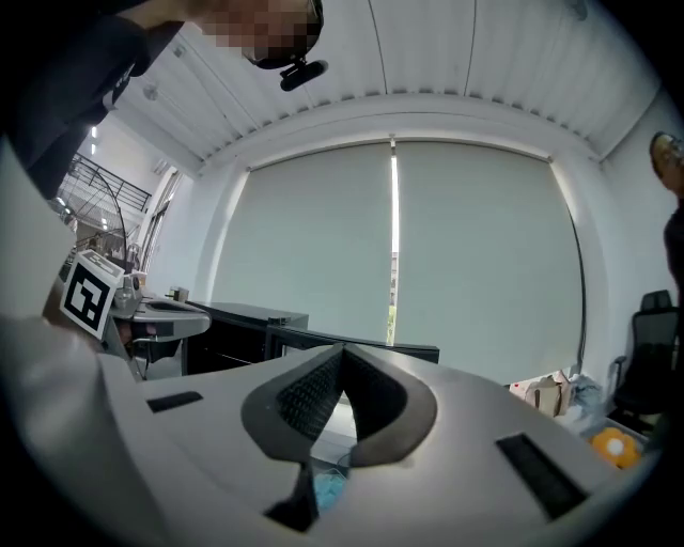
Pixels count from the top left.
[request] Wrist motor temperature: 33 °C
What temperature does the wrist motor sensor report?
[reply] The wrist motor sensor reports 33 °C.
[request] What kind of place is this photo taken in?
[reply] It is an indoor room that looks like an office or workshop, with white walls and large windows covered by blinds.
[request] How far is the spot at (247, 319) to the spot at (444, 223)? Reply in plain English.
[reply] 124.0 centimetres
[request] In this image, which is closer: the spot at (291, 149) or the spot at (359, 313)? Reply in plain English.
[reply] The spot at (359, 313) is closer to the camera.
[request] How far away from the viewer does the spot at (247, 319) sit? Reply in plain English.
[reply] Close to 39.2 centimetres.
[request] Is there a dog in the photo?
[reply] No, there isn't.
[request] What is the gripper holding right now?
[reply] The gripper doesn't appear to be holding anything.
